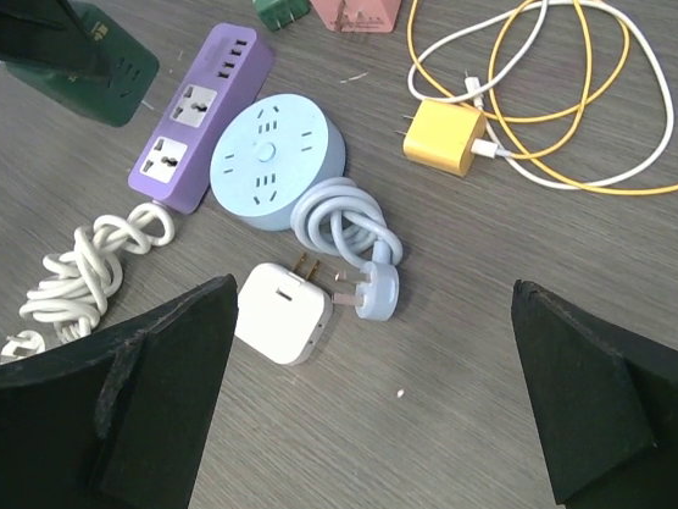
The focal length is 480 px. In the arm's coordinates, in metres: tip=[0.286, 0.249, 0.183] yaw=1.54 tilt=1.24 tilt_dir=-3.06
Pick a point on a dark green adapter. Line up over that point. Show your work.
Dark green adapter: pixel (111, 100)
Where the gripper would land: (458, 348)
Gap right in the image ~ -0.197 m
Gap up in the image ~ 0.149 m
Image right, in the arm's axes = (cos(yaw), sin(yaw)) = (cos(1.54), sin(1.54)) = (0.031, 1.000)
Image up, in the arm's axes = (-sin(yaw), cos(yaw)) = (-1.000, 0.031)
Move = gap right * image right + gap up * image up = -0.197 * (0.031, 1.000) + 0.149 * (-1.000, 0.031) = (-0.155, -0.192) m
New position = tip + move = (0.286, 0.249) + (-0.155, -0.192) = (0.131, 0.057) m
Length of the move = sqrt((-0.155)**2 + (-0.192)**2) = 0.247 m
Lined up already (within 0.02 m)? 0.247 >= 0.02, so no
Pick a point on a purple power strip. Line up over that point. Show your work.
Purple power strip: pixel (227, 75)
Where the gripper would land: (458, 348)
Gap right in the image ~ -0.167 m
Gap up in the image ~ 0.214 m
Image right, in the arm's axes = (cos(yaw), sin(yaw)) = (cos(1.54), sin(1.54)) = (0.031, 1.000)
Image up, in the arm's axes = (-sin(yaw), cos(yaw)) = (-1.000, 0.031)
Move = gap right * image right + gap up * image up = -0.167 * (0.031, 1.000) + 0.214 * (-1.000, 0.031) = (-0.219, -0.160) m
New position = tip + move = (0.286, 0.249) + (-0.219, -0.160) = (0.067, 0.089) m
Length of the move = sqrt((-0.219)**2 + (-0.160)**2) = 0.271 m
Lined up already (within 0.02 m)? 0.271 >= 0.02, so no
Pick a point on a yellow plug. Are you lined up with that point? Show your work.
Yellow plug: pixel (442, 136)
Where the gripper would land: (458, 348)
Gap right in the image ~ 0.001 m
Gap up in the image ~ 0.131 m
Image right, in the arm's axes = (cos(yaw), sin(yaw)) = (cos(1.54), sin(1.54)) = (0.031, 1.000)
Image up, in the arm's axes = (-sin(yaw), cos(yaw)) = (-1.000, 0.031)
Move = gap right * image right + gap up * image up = 0.001 * (0.031, 1.000) + 0.131 * (-1.000, 0.031) = (-0.131, 0.005) m
New position = tip + move = (0.286, 0.249) + (-0.131, 0.005) = (0.155, 0.254) m
Length of the move = sqrt((-0.131)**2 + 0.005**2) = 0.131 m
Lined up (within 0.02 m)? 0.131 >= 0.02, so no
